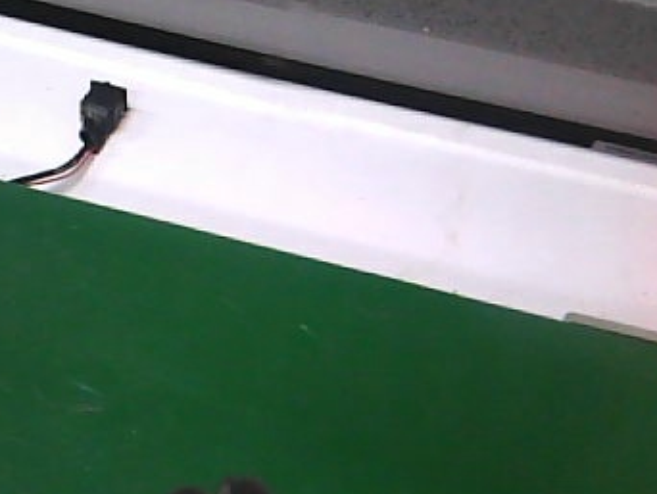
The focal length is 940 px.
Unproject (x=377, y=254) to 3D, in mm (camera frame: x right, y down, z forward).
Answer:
(23, 4, 455)

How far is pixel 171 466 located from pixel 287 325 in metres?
0.069

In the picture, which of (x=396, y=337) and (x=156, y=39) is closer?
(x=396, y=337)

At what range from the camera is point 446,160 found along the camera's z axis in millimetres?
499

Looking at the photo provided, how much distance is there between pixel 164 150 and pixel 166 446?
21.6 cm

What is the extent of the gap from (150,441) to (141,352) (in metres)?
0.035

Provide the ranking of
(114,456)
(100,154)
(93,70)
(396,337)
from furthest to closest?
(93,70), (100,154), (396,337), (114,456)

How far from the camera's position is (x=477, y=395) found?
33.3cm

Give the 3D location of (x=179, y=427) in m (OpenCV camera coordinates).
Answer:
(-0.050, 0.061, 0.311)

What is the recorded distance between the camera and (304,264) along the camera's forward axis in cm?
36.0

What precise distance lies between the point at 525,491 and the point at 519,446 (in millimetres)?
16

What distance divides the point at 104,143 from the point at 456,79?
0.189m

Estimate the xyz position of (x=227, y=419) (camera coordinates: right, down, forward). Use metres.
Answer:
(-0.034, 0.059, 0.315)

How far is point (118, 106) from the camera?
19.23 inches

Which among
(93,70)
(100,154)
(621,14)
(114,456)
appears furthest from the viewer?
(93,70)

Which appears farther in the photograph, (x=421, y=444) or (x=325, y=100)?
(x=325, y=100)

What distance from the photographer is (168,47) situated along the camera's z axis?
54.2cm

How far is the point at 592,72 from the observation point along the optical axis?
1.556 ft

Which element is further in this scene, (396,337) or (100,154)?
(100,154)

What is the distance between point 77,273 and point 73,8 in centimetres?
24.6

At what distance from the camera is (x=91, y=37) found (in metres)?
0.536

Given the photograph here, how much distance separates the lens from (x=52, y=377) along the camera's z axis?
317mm

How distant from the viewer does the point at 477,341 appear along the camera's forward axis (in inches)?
13.64
